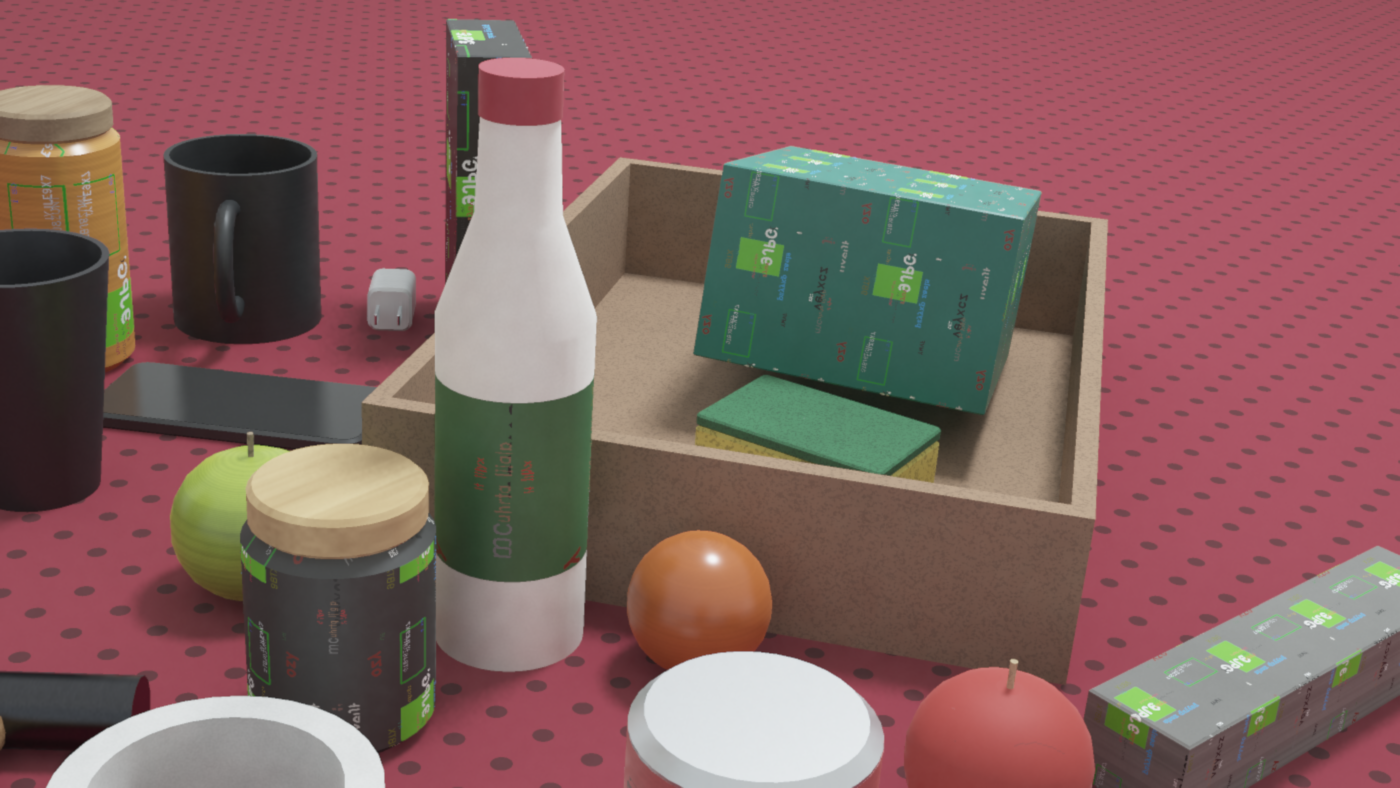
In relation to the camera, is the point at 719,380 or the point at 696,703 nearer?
the point at 696,703

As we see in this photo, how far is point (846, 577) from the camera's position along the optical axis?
2.260 ft

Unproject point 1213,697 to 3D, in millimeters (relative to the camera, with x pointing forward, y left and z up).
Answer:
(615, -185, -109)

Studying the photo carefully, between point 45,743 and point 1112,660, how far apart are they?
412mm

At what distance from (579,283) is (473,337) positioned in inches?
1.75

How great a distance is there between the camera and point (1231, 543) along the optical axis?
0.806 metres

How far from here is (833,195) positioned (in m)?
0.831

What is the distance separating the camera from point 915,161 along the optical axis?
1383mm

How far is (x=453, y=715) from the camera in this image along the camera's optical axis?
0.639 metres

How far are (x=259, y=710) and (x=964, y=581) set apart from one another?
0.913 ft

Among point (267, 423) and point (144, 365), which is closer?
point (267, 423)

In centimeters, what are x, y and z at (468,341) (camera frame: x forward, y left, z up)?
(61.6, 8.3, 1.9)

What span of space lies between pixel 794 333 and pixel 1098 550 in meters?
0.181

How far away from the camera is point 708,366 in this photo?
955mm

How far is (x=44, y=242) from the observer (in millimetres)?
773

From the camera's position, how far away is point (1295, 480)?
87.5 cm

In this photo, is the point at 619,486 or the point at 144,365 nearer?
the point at 619,486

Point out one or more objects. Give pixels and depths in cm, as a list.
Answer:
- bottle (514, 394): 62.0 cm
- ball (698, 599): 64.1 cm
